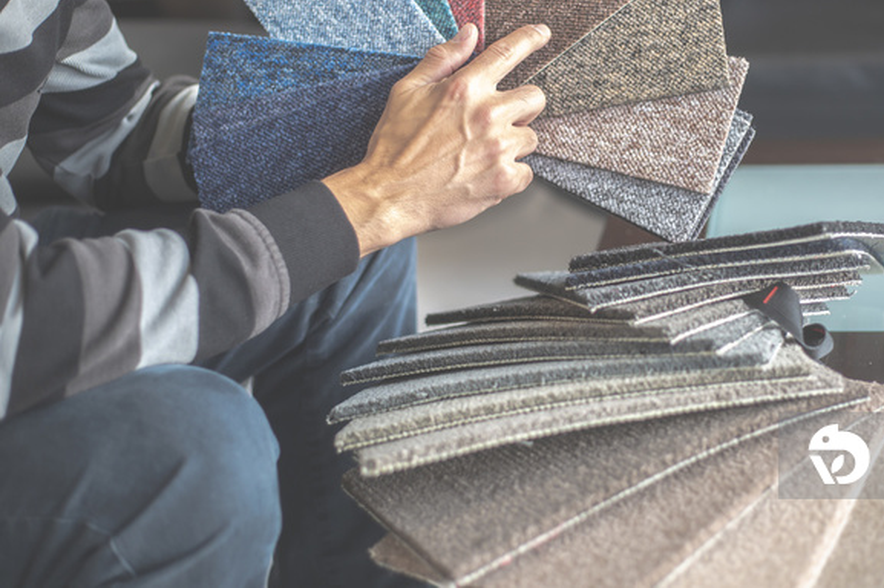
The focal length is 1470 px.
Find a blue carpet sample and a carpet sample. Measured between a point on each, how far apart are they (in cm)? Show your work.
Blue carpet sample: pixel (647, 193), depth ≈ 100.9 cm
Carpet sample: pixel (567, 417), depth ≈ 84.6 cm
Gap in the image plane ≈ 14.5 cm
Depth gap = 100.9 - 84.6 = 16.3 cm
Total distance = sqrt(gap in the image plane^2 + depth gap^2) = sqrt(14.5^2 + 16.3^2) = 21.8 cm
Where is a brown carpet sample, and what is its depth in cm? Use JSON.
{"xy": [650, 135], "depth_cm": 101.7}
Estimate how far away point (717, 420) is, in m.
0.861
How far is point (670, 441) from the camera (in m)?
0.847
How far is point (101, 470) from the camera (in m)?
0.857
